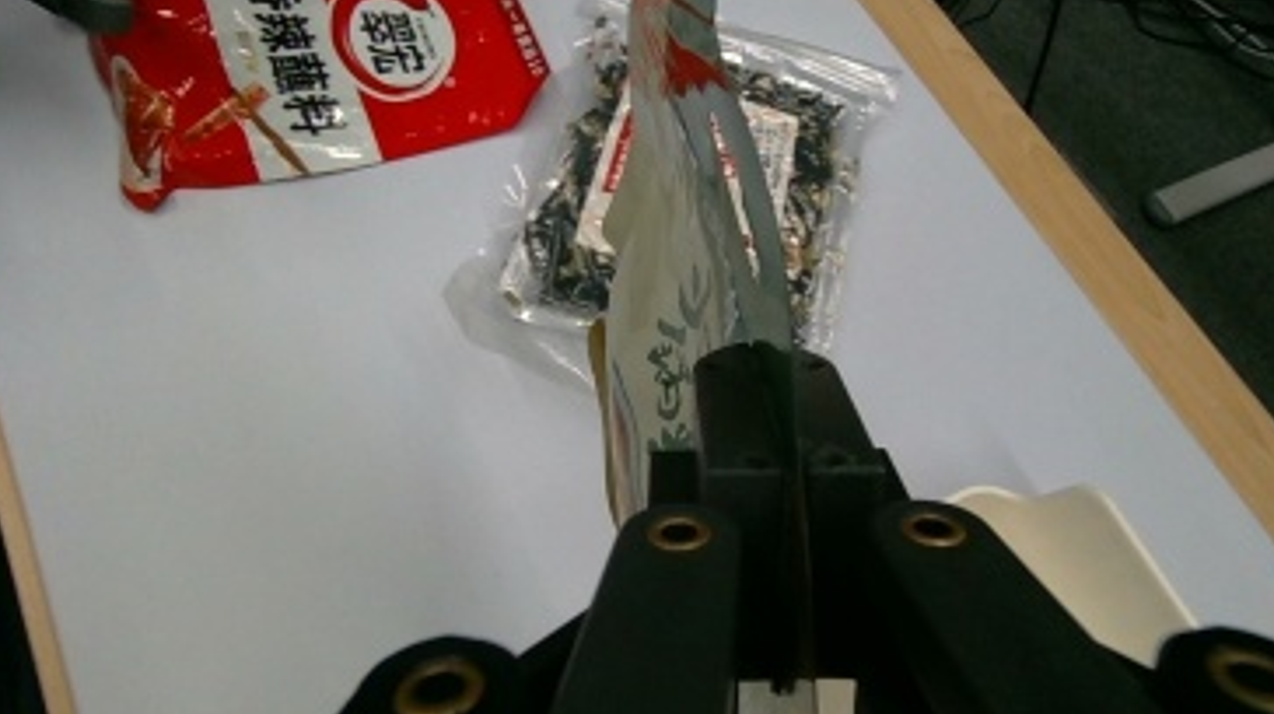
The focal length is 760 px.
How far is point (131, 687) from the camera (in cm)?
28.5
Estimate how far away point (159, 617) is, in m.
0.296
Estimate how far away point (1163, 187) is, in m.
1.425
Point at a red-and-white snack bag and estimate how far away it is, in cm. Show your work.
Position in the image: (334, 54)
Opposite edges: (111, 89), (519, 7)
Size in the image = sqrt((519 - 111)^2 + (89 - 7)^2) = 416 px
Actual size: about 20.6 cm
Depth = focal length * actual size / size in the image = 760 * 20.6 / 416 = 37.6 cm
